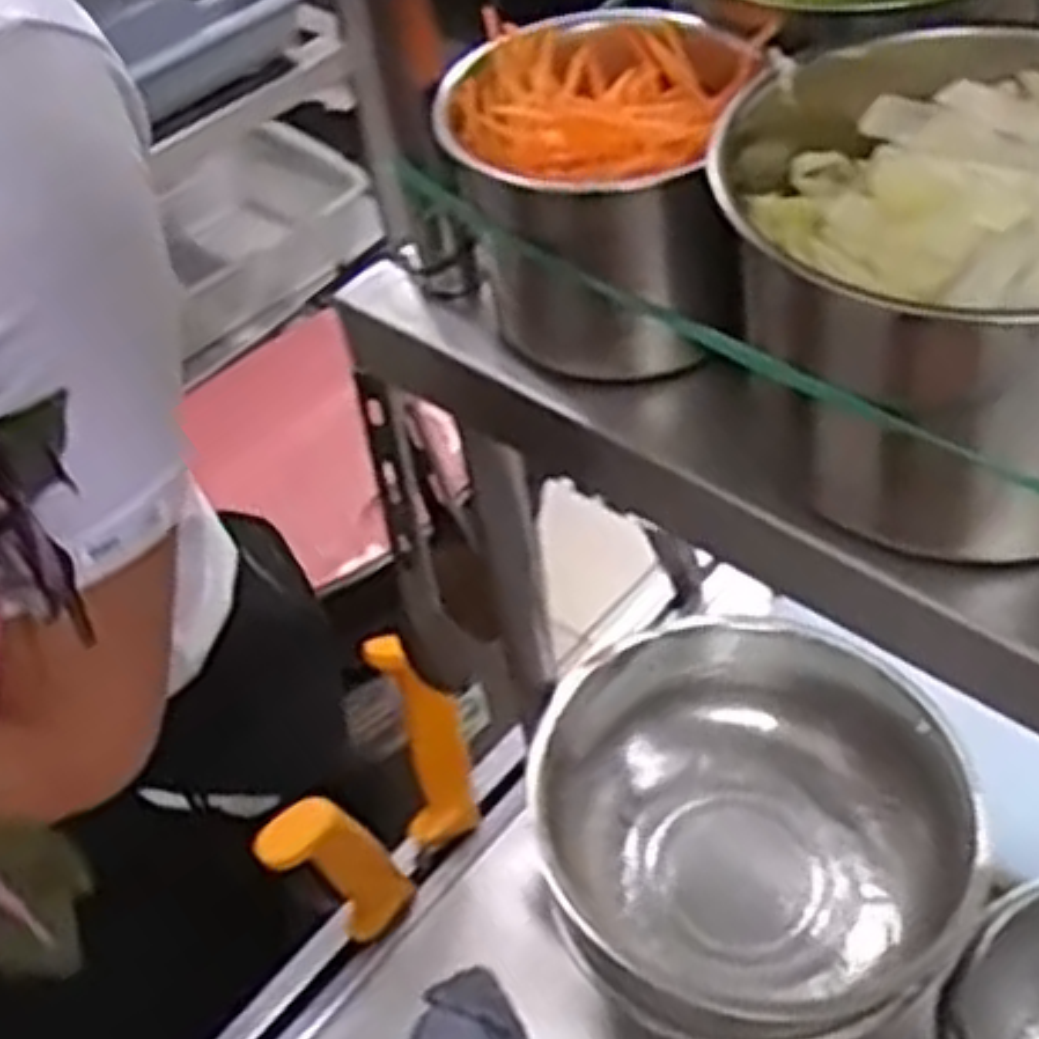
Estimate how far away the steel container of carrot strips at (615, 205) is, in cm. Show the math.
Edges: (594, 12), (594, 384)
True size ≈ 13.4 cm
Apparent size = 384 − 12 = 372 px
Focal length ≈ 1370 px
Depth = focal length × true size / apparent size = 1370 × 13.4 / 372 = 49.3 cm
